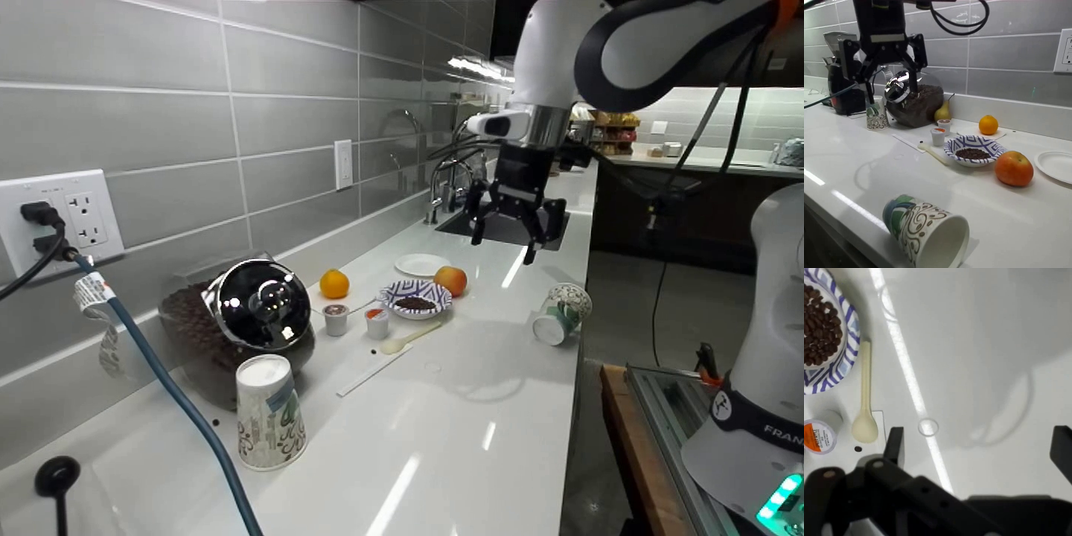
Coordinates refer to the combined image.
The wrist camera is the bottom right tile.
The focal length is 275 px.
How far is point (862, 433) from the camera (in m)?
0.38
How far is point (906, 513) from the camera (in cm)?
9.4
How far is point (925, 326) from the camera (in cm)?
32.1
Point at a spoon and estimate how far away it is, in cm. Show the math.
Location: (865, 396)
Edge pixels: (864, 341), (864, 443)
Apparent size = 443 − 341 = 102 px
Real size ≈ 14.0 cm
Distance = focal length × real size / apparent size = 275 × 14.0 / 102 = 37.7 cm
